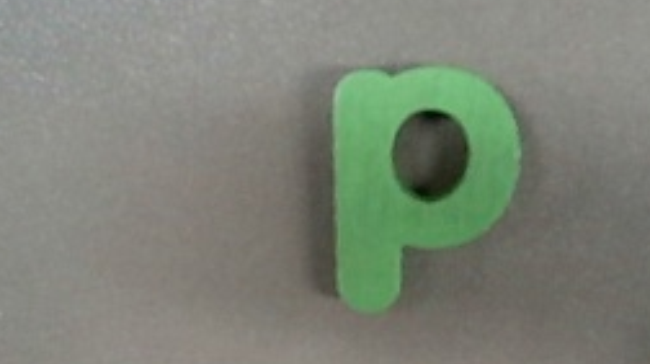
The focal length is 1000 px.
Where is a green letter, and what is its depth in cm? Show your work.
Location: (383, 218)
Opposite edges: (337, 191), (515, 186)
Size in pixels = √((515 - 337)² + (191 - 186)²) = 178 px
Real size ≈ 2.4 cm
Distance from the camera = focal length · real size / size in pixels = 1000 · 2.4 / 178 = 13.5 cm
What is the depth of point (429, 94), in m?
0.13
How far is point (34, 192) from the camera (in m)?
0.14
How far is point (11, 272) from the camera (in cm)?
14.7
